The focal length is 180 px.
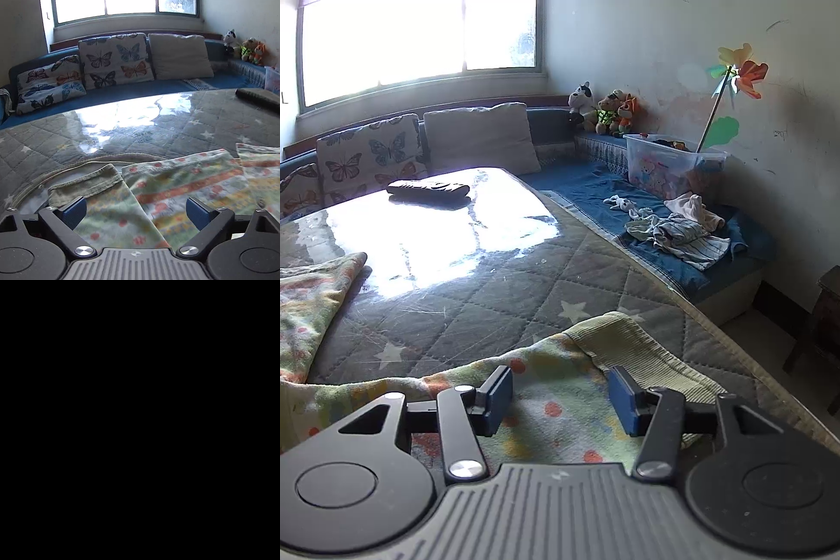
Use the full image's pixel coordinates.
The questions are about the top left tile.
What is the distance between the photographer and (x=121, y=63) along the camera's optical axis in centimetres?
142.9

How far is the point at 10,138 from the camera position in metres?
0.323

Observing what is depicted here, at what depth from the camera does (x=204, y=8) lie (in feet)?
6.460

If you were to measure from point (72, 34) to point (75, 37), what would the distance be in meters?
0.057

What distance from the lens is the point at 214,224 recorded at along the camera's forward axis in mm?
77

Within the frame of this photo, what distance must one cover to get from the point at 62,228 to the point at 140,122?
0.274m

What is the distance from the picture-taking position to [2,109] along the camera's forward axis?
3.641 ft

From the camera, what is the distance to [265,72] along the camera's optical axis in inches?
47.50

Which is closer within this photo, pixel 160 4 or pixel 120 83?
pixel 120 83

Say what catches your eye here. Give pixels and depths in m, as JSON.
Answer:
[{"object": "garment", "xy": [220, 186], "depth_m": 0.201}]

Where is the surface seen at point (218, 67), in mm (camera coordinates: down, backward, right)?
(-787, -1692, 833)

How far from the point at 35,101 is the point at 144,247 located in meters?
1.358

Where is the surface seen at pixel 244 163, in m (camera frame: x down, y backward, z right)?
(0.031, -0.229, 0.152)

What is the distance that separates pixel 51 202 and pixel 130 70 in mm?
1436

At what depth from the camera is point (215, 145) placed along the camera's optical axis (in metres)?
0.271

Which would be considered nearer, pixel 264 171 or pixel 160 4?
pixel 264 171

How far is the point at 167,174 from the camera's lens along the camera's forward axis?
0.740 ft

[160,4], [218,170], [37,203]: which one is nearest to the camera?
[37,203]
